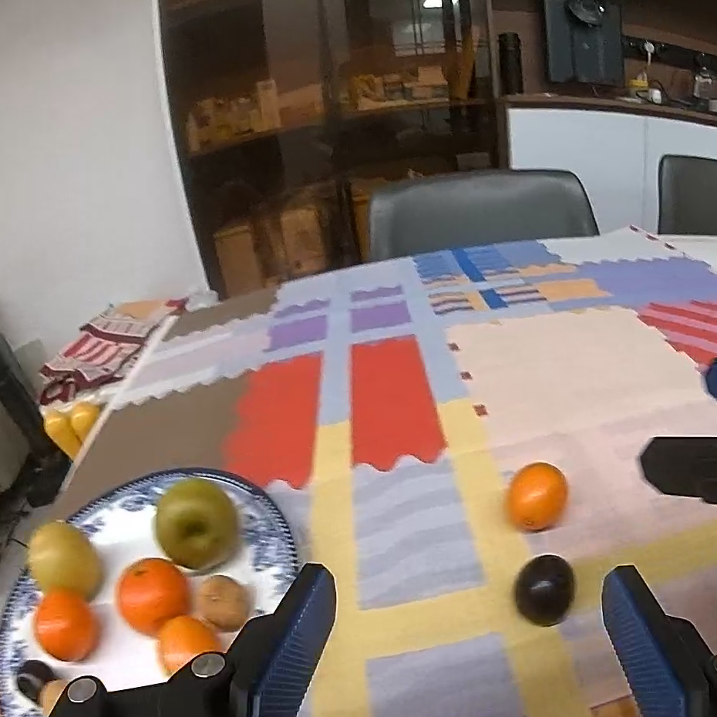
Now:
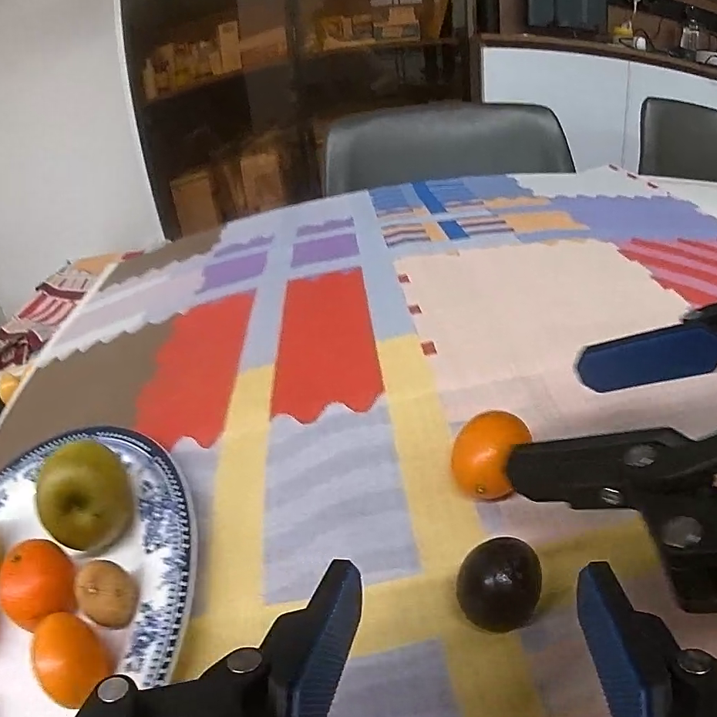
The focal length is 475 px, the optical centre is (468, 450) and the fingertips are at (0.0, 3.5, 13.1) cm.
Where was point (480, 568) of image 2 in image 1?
[528, 578]
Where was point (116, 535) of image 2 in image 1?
[226, 557]
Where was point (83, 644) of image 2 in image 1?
[205, 641]
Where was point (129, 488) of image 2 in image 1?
[235, 519]
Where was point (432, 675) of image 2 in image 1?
[495, 657]
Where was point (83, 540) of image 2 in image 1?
[198, 560]
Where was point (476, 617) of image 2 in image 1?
[527, 614]
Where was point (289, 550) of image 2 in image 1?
[379, 569]
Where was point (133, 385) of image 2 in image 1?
[216, 432]
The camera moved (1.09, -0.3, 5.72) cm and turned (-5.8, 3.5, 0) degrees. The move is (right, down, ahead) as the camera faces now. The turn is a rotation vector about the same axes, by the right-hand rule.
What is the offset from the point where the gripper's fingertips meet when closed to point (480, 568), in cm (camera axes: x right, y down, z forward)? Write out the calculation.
Same point in image 1: (528, 578)
Lens distortion: small
Without the rotation = (528, 578) rotated by (5.8, -3.5, 0) degrees = (498, 527)
Parallax in y = 527 − 568 = -41 px
Pixels from centre = 527 − 450 = 77 px
Depth = (focal length × move down − pixels from centre × move ahead) ÷ parallax = (475 × (-0.3) − 77 × 5.72) ÷ (-41) = (-142.5 − 440.44) ÷ (-41) = -582.94 ÷ (-41) = 14.2 cm
Right of the camera = (x − centre x) × depth ÷ focal length = (480 − 468) × 14.2 ÷ 475 = 0.4 cm
Down from the camera = (y − centre y) × depth ÷ focal length = (568 − 450) × 14.2 ÷ 475 = 3.5 cm
From the fingertips = (right, down, depth) − fingertips = (0.4, 3.5, 14.2) − (0.0, 3.5, 13.1) = (0.4, 0.0, 1.1) cm
Is that point where the fingertips would close? maybe
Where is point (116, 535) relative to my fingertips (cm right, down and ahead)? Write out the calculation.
Same point in image 1: (226, 557)
Lens distortion: too large to triangulate
Depth ≈ 16.0 cm
Right of the camera ≈ -15.1 cm
Down from the camera ≈ 3.6 cm
From the fingertips = (right, down, depth) − fingertips = (-15.1, 3.6, 16.0) − (0.0, 3.5, 13.1) = (-15.1, 0.1, 2.9) cm
Is that point where the fingertips would close? no
